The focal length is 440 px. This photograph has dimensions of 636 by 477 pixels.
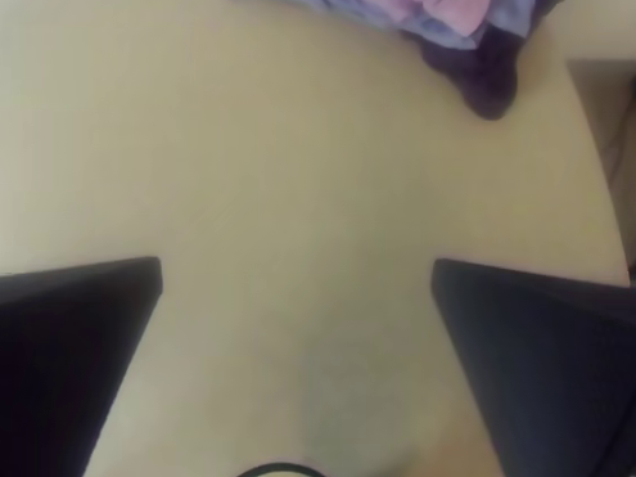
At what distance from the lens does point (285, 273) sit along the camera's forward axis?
33.3 cm

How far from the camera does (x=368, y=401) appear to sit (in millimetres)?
309

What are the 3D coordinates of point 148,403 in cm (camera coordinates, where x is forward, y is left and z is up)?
(31.4, 12.9, -13.4)

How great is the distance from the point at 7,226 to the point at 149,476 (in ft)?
0.866

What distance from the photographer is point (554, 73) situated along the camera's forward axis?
359 mm

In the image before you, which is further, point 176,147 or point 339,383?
point 176,147

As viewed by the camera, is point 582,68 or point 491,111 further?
point 582,68

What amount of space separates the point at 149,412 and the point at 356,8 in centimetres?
38.9

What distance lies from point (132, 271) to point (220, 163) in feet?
0.907

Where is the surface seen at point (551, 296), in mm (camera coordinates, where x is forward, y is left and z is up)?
(66, -39, -11)

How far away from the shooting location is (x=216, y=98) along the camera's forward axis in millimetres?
370

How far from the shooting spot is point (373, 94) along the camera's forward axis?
0.363m

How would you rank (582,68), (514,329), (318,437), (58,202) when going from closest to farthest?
(514,329) < (318,437) < (58,202) < (582,68)

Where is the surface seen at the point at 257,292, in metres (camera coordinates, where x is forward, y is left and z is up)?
(0.331, 0.045, -0.041)

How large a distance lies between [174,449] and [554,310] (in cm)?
32.1

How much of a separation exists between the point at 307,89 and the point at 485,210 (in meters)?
0.182

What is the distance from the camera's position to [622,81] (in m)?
1.259

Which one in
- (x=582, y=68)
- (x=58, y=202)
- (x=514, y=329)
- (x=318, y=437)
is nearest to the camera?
(x=514, y=329)

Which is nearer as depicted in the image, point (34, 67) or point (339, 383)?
point (339, 383)

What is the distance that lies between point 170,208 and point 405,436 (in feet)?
0.842

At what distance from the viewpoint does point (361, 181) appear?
346 millimetres

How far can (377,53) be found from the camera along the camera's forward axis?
0.372m

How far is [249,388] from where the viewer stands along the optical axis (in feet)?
1.032
